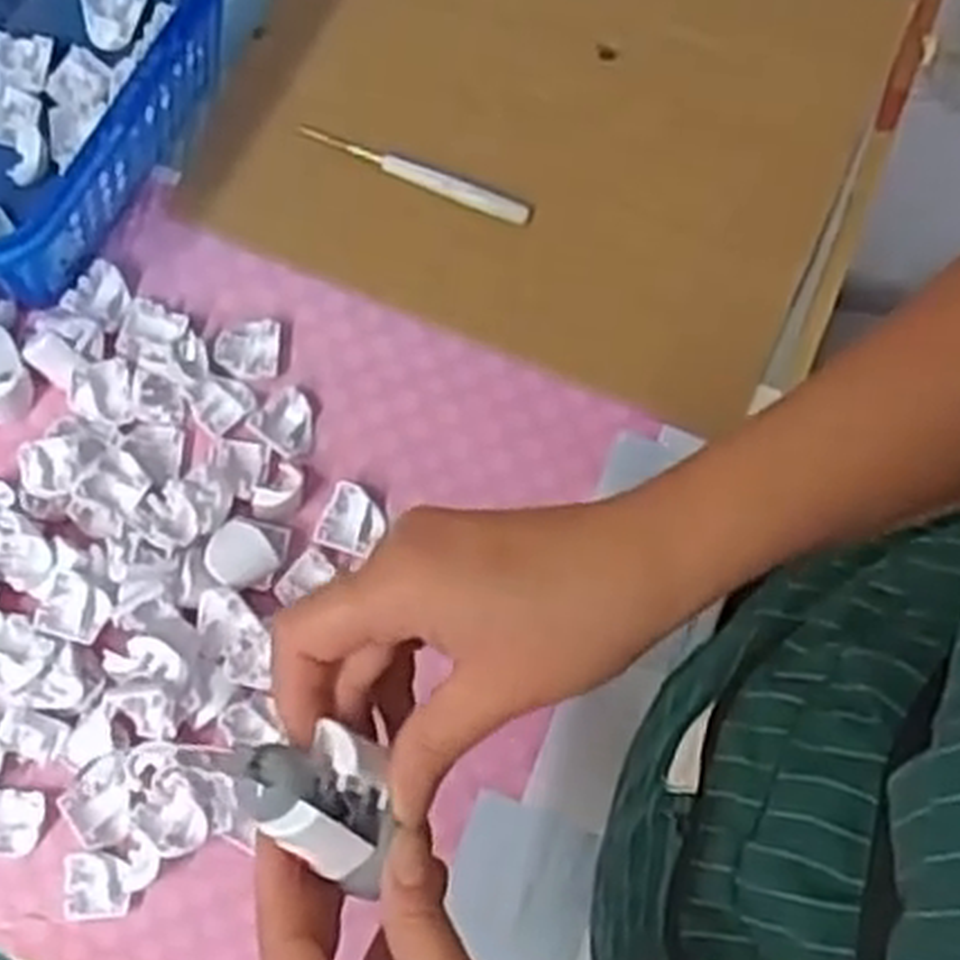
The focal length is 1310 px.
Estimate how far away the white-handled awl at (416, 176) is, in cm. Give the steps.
Edge pixels: (301, 130), (531, 220)
True size ≈ 12.9 cm
Apparent size = sqrt((531 - 301)^2 + (220 - 130)^2) = 247 px
Distance = focal length * true size / apparent size = 1310 * 12.9 / 247 = 68.4 cm
